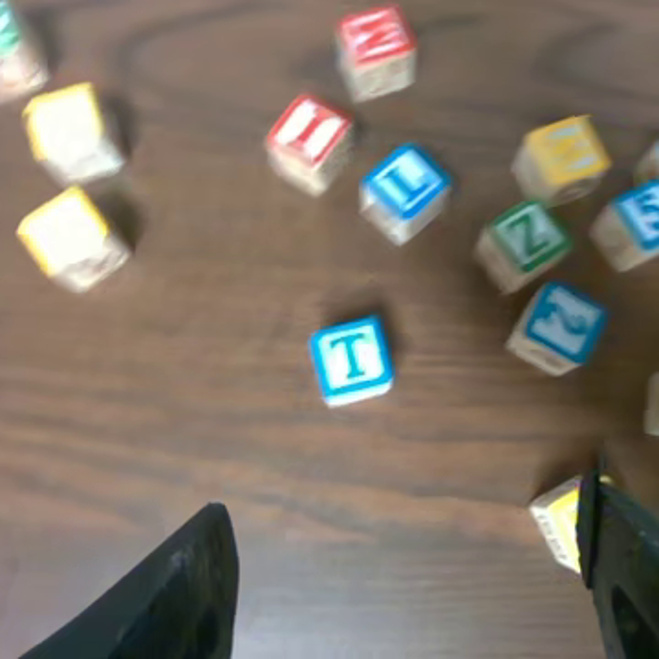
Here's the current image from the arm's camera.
Question: More than 2 centimetres wide: is that true of the blank cream-faced cube located at (79,253)? Return JSON.
Answer: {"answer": true}

Question: What distance separates the blank cream-faced cube located at (79,253) from the yellow block located at (564,143) (cm)? Return JSON.
Answer: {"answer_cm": 23.0}

Question: Determine whether the yellow block located at (564,143) is narrower than 2 centimetres. Return JSON.
Answer: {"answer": false}

Question: I want to know how far the yellow block located at (564,143) is from the camera. (in cm) Return JSON.
Answer: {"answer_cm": 28.4}

